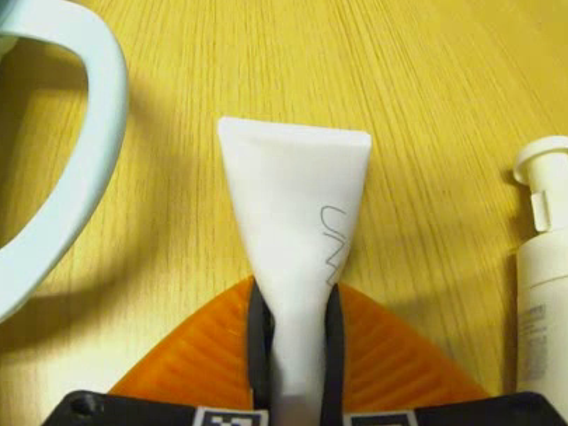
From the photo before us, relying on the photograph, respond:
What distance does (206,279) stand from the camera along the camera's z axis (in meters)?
0.156

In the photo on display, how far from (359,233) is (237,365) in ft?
0.282

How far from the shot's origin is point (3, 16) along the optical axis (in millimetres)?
132

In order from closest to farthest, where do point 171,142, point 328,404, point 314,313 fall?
point 328,404, point 314,313, point 171,142

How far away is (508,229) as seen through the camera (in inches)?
7.24

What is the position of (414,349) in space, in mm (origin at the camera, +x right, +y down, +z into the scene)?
(33, 42, 110)

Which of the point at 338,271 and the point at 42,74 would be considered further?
the point at 42,74

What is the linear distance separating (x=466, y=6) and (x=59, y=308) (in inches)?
12.44

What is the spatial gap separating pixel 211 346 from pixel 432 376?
5.4 cm

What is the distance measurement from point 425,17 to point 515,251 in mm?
177

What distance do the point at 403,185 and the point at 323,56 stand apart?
89 mm

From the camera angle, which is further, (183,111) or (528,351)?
(183,111)

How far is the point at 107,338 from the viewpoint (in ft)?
0.458

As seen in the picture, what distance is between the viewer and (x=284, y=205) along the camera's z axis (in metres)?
0.141

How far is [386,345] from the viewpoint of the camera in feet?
0.370

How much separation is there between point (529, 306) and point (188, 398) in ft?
0.410

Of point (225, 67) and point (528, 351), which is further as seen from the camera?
point (225, 67)

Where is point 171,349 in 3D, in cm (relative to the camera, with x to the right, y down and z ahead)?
(-2.8, 4.1, 10.8)

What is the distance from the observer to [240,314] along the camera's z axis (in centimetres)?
12.7

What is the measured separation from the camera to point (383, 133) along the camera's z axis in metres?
0.197

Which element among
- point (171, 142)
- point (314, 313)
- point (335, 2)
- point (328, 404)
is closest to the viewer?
point (328, 404)

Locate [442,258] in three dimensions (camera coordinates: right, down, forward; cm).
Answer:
(6.3, 2.3, 17.3)

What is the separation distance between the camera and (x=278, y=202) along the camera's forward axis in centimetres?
14.0
